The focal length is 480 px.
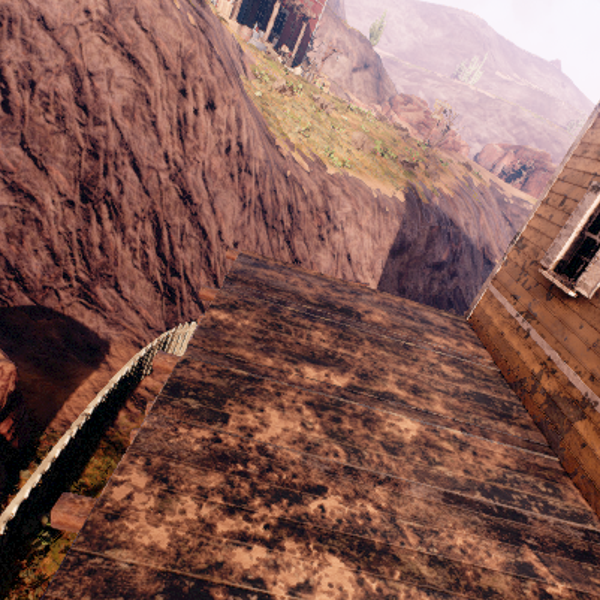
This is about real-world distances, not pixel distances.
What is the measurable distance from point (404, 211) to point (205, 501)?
18.4m

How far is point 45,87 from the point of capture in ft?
37.6

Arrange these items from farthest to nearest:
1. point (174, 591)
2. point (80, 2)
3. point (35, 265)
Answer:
point (80, 2) → point (35, 265) → point (174, 591)

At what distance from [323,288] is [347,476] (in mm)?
4401

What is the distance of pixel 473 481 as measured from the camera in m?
4.53

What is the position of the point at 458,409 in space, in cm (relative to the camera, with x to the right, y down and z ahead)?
(194, 133, 572)

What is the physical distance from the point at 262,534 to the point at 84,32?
12943 millimetres

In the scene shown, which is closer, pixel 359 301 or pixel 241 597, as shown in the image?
pixel 241 597

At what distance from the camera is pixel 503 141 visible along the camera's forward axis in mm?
75102

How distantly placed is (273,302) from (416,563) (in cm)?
417

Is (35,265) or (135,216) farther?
(135,216)

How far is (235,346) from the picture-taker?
5533 millimetres

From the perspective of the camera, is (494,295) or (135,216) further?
(135,216)

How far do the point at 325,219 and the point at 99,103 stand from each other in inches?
319

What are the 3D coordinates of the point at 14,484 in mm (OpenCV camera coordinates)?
(-4094, 2650, 7078)

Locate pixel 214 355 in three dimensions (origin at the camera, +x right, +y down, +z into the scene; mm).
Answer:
(-914, 602, 5252)

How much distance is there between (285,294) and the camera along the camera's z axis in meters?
7.40

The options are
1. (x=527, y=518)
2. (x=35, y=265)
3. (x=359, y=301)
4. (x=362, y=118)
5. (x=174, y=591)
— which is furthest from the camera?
(x=362, y=118)

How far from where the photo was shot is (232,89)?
14.1 m

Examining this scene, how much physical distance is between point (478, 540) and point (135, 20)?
546 inches

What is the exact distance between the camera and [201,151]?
44.1 feet

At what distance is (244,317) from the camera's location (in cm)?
625

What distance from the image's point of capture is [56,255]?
36.1 ft
